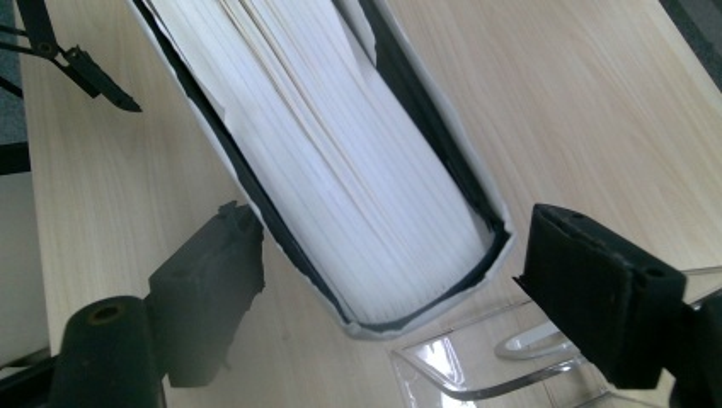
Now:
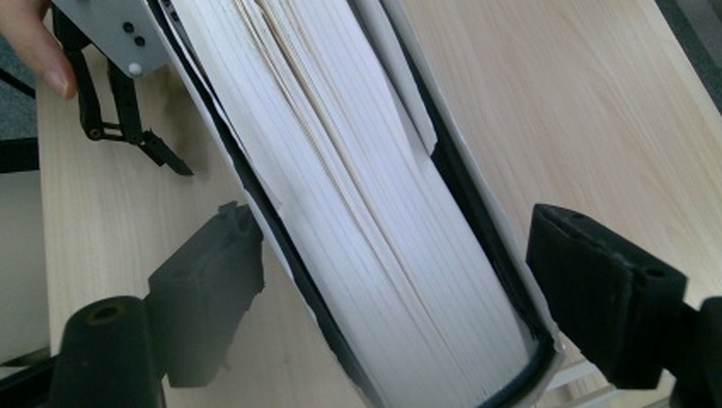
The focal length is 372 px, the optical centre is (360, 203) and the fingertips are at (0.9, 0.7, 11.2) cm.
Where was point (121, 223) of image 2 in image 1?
[116, 219]
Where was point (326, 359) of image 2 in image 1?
[325, 333]
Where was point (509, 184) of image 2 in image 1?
[499, 152]
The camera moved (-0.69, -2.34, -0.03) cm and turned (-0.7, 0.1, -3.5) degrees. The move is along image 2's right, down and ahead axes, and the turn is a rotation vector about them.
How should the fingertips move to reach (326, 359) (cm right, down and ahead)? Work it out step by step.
In image 1: (325, 333)
Lens distortion: small
Without the rotation = (325, 333) rotated by (0.7, -0.1, 3.5) degrees = (317, 326)
Parallax in y = 326 - 359 = -33 px
Pixels from centre = 326 - 203 = 123 px
Depth = (focal length × move down - pixels from centre × move ahead) / parallax = (372 × (-2.34) - 123 × (-0.03)) / (-33) = (-870.48 - (-3.69)) / (-33) = -866.79 / (-33) = 26.3 cm
Right of the camera = (x - centre x) × depth / focal length = (326 - 360) × 26.3 / 372 = -2.4 cm
Down from the camera = (y - centre y) × depth / focal length = (359 - 203) × 26.3 / 372 = 11.0 cm
Offset = (right, down, depth) - fingertips = (-2.4, 11.0, 26.3) - (0.9, 0.7, 11.2) = (-3.3, 10.3, 15.1) cm
If I closed now, would that point be between the fingertips? no
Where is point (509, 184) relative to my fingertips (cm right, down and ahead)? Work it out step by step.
In image 1: (499, 152)
Lens distortion: small
Without the rotation = (499, 152) rotated by (0.7, -0.1, 3.5) degrees = (501, 156)
Parallax in y = 156 - 184 = -28 px
Pixels from centre = 156 - 203 = -47 px
Depth = (focal length × move down - pixels from centre × move ahead) / parallax = (372 × (-2.34) - (-47) × (-0.03)) / (-28) = (-870.48 - 1.41) / (-28) = -871.89 / (-28) = 31.1 cm
Right of the camera = (x - centre x) × depth / focal length = (509 - 360) × 31.1 / 372 = 12.5 cm
Down from the camera = (y - centre y) × depth / focal length = (184 - 203) × 31.1 / 372 = -1.6 cm
Offset = (right, down, depth) - fingertips = (12.5, -1.6, 31.1) - (0.9, 0.7, 11.2) = (11.6, -2.3, 19.9) cm
If I closed now, would that point be between the fingertips? no
